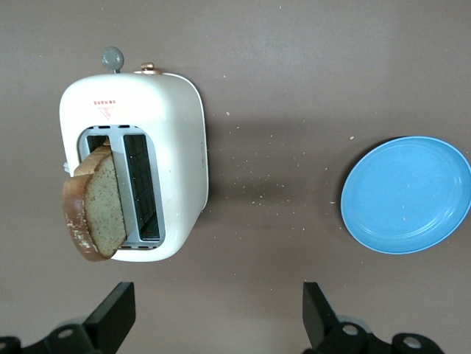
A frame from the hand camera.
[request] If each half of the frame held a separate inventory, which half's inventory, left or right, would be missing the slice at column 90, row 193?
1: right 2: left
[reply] 1
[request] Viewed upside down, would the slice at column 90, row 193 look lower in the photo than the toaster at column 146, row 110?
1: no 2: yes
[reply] 1
